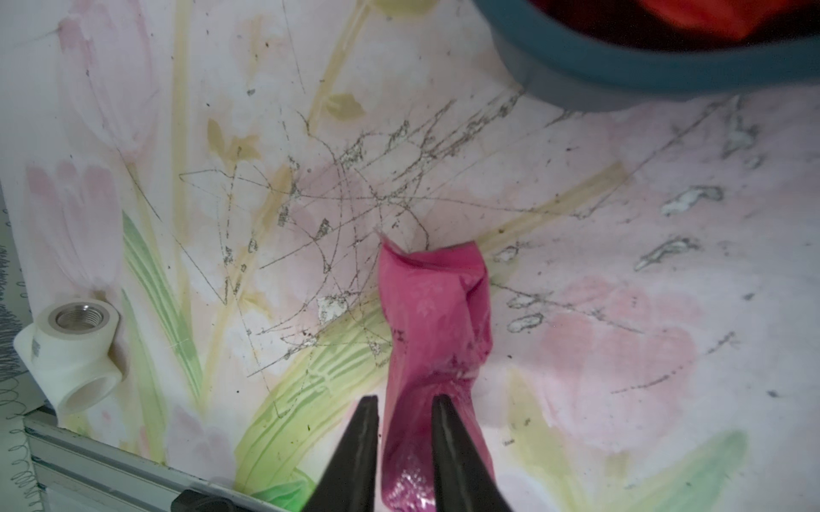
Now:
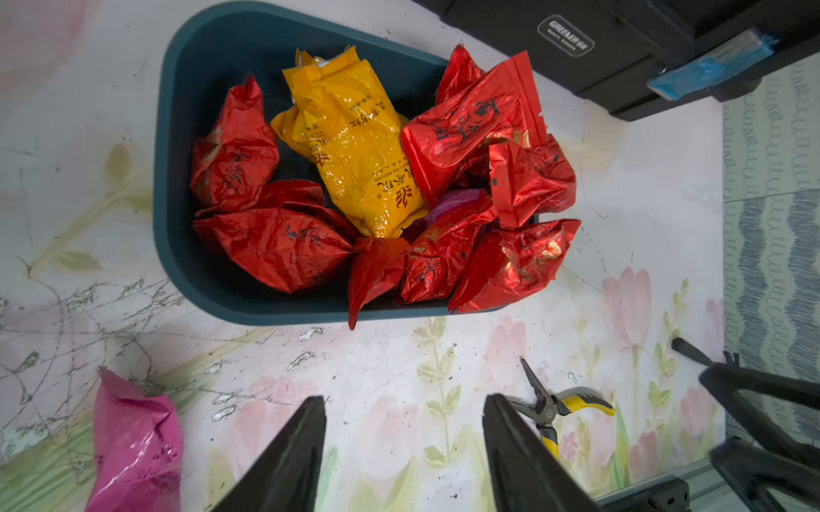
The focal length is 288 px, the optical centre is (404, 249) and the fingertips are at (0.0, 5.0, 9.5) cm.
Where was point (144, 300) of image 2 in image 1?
[412, 152]
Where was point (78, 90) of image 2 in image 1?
out of view
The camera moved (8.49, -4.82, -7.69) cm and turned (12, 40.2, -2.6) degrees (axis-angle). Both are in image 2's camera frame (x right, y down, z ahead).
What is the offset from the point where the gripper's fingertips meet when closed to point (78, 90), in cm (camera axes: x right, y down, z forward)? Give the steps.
Match in image 1: out of view, so can't triangulate
Estimated depth ≈ 17.6 cm
Right of the camera ≈ -20.1 cm
Down from the camera ≈ -9.2 cm
Offset = (right, down, depth) − fingertips = (-20.1, -9.2, 17.6) − (0.0, 5.0, 9.5) = (-20.1, -14.2, 8.1) cm
Would closing now pinch that exact spot? no
